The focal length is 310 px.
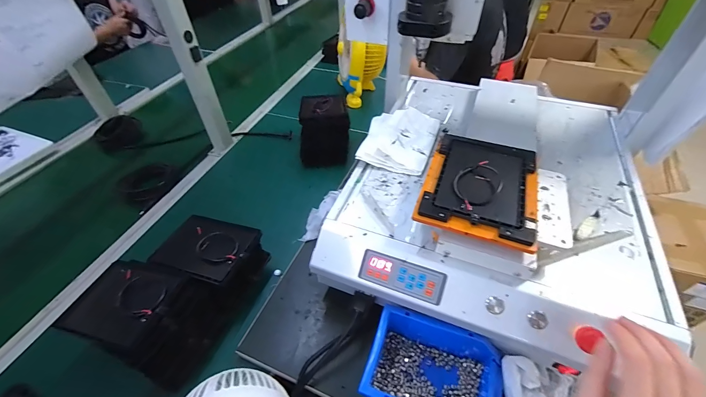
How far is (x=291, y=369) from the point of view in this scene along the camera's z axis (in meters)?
0.48

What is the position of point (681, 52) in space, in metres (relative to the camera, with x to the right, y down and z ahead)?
(0.547, -0.243, 0.514)

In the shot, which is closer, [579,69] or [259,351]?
[259,351]

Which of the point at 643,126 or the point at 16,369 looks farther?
the point at 643,126

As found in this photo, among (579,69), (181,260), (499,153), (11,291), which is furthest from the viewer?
(579,69)

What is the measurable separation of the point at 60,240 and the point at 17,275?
9.4 centimetres

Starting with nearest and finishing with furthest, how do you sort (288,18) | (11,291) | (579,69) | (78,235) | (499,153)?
(499,153) → (11,291) → (78,235) → (579,69) → (288,18)

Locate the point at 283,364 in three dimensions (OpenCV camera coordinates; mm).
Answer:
(-111, 262, 489)

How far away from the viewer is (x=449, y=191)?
0.43m

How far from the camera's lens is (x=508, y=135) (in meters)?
0.57

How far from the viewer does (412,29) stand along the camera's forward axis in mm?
466

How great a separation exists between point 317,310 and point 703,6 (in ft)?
2.58

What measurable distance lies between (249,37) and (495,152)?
159.6 cm

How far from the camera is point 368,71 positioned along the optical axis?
1019 millimetres

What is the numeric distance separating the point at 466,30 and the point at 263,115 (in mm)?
710

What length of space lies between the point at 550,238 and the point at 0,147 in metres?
1.41

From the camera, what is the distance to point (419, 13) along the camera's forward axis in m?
0.46

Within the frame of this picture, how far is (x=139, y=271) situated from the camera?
486 millimetres

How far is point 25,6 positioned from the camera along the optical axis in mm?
438

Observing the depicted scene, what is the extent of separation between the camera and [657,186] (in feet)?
3.26

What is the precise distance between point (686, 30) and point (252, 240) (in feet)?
2.67

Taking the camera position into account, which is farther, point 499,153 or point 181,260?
point 181,260

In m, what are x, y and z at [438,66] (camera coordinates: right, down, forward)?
(0.313, -0.484, 1.131)
